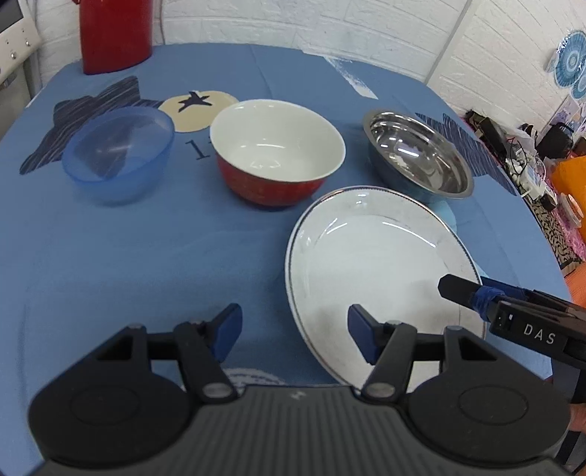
From this vantage point, how far off is the point at (191, 349)? I need it in cm. approx. 7.7 cm
Distance from camera to the point at (108, 124) minus distance to the point at (459, 300): what is it? I need it in cm. approx. 3.1 cm
Does the point at (322, 313) lie beyond 14 cm of the camera? (Y/N) Y
Is the point at (262, 214) nearer than 10 cm to the camera or not? (Y/N) N
Say the depth of the point at (423, 234). I need it in cm. approx. 24.1 cm
